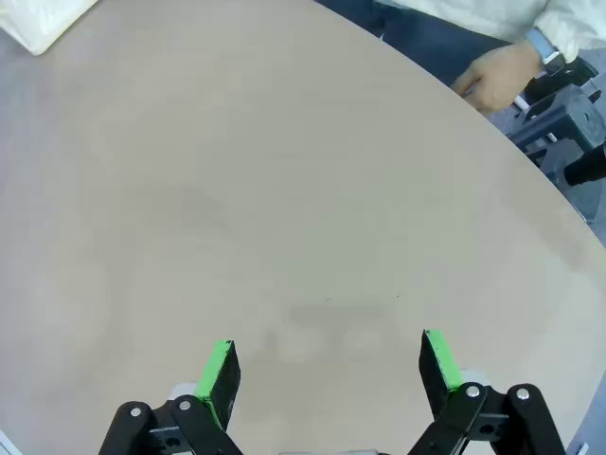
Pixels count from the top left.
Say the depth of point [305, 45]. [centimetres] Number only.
32.7

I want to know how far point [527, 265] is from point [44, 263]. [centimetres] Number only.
48.6

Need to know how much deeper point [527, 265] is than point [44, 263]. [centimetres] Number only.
4.5

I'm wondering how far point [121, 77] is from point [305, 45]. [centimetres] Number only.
20.1

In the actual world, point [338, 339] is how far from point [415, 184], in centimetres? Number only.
15.9

